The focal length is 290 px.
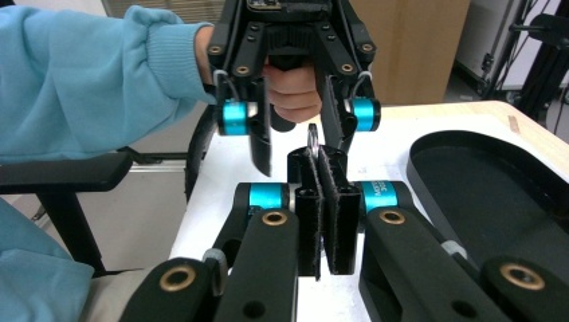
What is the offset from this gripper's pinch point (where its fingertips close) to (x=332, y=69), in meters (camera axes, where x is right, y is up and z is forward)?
(0.016, 0.054, 0.039)

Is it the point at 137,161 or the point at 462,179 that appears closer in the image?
the point at 462,179

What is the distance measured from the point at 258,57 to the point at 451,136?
0.39 meters

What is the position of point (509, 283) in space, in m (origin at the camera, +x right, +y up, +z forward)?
(0.039, -0.022, 0.050)

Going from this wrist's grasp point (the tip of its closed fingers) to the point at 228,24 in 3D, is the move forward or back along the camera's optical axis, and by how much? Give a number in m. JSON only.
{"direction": "forward", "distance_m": 0.048}

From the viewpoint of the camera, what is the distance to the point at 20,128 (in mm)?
289

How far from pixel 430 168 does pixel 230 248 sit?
40.0cm

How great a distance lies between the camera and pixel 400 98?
1.94m

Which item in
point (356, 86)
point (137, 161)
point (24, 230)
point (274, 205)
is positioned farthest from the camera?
point (137, 161)

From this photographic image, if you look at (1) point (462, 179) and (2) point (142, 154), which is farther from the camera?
(2) point (142, 154)

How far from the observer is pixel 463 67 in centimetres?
203.4

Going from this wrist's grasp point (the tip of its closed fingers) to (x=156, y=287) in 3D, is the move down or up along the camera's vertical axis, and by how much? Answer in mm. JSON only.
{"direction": "down", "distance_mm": 16}

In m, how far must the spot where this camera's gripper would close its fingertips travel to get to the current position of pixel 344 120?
0.03

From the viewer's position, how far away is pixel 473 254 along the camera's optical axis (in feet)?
0.98

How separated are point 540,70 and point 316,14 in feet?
4.44

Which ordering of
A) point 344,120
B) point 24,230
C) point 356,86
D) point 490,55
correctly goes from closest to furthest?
point 344,120, point 356,86, point 24,230, point 490,55

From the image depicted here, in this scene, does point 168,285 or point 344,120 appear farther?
point 344,120

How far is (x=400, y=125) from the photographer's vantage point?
1.690ft

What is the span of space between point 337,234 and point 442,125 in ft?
1.65

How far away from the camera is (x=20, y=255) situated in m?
0.36

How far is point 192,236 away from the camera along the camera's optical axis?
0.35 metres

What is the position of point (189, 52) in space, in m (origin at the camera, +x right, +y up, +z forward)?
(-0.083, 0.095, 0.256)

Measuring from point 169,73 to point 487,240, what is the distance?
1.200 ft

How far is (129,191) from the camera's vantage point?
141.7 centimetres

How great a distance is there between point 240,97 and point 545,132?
586mm

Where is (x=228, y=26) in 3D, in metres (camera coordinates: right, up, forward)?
(-0.030, 0.074, 0.160)

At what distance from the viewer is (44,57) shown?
27.5 cm
